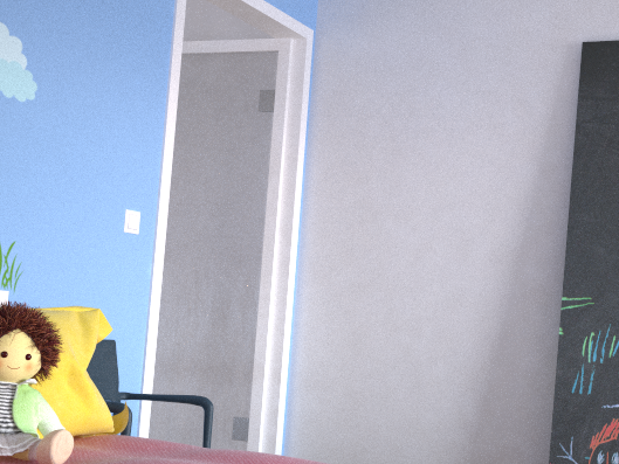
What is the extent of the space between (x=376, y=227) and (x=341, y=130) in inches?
19.4

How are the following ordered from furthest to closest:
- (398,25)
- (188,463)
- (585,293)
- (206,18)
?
(206,18), (398,25), (585,293), (188,463)

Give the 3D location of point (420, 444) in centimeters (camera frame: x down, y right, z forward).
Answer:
(91, 48, 441)

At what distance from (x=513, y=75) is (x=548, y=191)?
0.53m

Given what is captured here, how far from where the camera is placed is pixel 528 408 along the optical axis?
420 centimetres

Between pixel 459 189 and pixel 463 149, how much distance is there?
0.18 metres

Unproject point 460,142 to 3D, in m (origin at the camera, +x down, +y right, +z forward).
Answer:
(-0.39, 0.66, 4.48)

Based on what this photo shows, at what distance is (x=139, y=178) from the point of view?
3.79 meters

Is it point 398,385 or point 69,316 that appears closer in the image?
point 69,316

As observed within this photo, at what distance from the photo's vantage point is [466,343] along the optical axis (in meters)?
4.36

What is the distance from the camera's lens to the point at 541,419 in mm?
4165

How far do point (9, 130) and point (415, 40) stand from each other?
2.03 meters

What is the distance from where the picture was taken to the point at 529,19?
4385mm

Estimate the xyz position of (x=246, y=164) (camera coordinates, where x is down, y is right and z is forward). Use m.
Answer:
(-0.31, -0.29, 4.85)

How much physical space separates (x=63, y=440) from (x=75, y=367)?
35 centimetres

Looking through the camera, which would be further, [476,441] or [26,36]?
[476,441]

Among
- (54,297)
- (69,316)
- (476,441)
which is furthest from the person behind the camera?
(476,441)

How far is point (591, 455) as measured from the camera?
386cm

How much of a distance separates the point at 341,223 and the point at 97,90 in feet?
4.86

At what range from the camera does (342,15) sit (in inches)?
190

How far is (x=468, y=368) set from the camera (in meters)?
4.34

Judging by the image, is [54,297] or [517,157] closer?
[54,297]

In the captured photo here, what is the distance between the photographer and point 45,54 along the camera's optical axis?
11.0 feet
